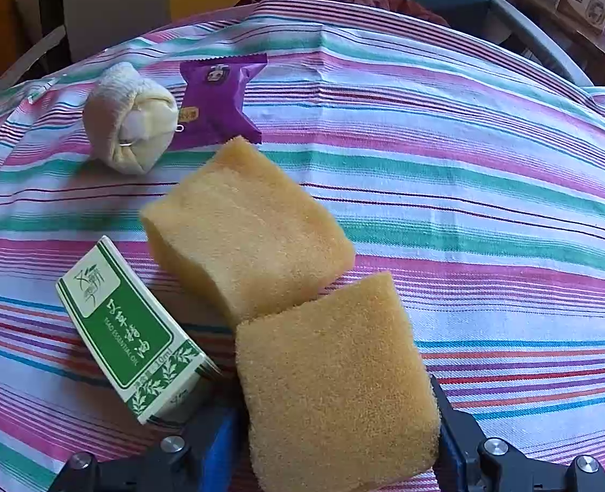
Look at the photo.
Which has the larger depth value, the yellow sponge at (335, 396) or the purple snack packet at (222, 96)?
The purple snack packet
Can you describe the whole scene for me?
Several small items sit on a table covered with a colourful striped cloth. There are two tan, spongy blocks, a green and white box, a purple packet and a rolled cream-coloured bundle. Dark gripper parts show along the bottom edge, and parts of chairs can be seen at the top.
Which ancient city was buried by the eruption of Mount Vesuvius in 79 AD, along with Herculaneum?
Pompeii
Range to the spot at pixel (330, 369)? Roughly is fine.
3 in
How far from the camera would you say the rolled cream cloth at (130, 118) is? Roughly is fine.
5 in
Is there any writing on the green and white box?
Yes, there is
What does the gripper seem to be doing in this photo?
Picking up or placing a sponge
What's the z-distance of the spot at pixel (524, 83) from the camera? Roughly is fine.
10 in
